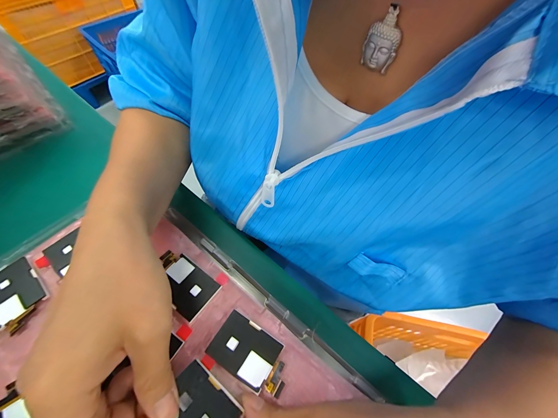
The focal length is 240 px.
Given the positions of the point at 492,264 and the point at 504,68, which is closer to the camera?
the point at 504,68

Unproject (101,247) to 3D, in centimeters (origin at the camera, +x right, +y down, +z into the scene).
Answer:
(-9.7, 2.1, 13.4)

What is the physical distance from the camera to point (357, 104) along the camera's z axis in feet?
0.61

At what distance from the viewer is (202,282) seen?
20.1cm

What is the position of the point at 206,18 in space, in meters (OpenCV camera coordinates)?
(-0.045, -0.118, 0.152)

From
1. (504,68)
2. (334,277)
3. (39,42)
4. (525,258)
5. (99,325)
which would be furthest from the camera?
(39,42)

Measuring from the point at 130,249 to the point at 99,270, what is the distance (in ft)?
0.06

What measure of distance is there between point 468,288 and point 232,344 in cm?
17.6

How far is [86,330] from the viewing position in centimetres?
11.5

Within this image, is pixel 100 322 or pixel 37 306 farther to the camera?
pixel 37 306

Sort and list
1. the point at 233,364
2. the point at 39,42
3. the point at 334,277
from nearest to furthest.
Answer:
the point at 233,364 < the point at 334,277 < the point at 39,42

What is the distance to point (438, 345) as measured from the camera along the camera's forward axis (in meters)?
0.64

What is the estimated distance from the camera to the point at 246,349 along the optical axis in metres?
0.18

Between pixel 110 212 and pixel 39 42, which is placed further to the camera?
pixel 39 42

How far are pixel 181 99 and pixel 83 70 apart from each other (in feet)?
4.79

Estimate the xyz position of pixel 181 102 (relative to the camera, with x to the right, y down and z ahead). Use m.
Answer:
(-0.096, -0.105, 0.240)

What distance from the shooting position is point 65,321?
0.381ft

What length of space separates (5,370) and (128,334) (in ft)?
0.42

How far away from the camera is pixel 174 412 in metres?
0.14

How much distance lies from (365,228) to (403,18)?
13.3cm

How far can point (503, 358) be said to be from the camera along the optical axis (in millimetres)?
160

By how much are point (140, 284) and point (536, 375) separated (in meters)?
0.24

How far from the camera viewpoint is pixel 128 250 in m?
0.14
